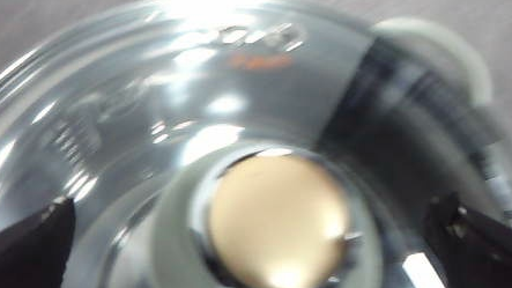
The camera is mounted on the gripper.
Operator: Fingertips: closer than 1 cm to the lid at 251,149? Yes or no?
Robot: No.
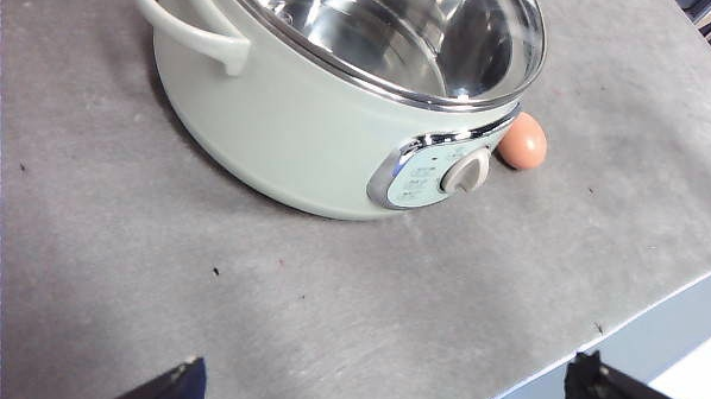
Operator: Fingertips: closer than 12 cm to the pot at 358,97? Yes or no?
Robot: No.
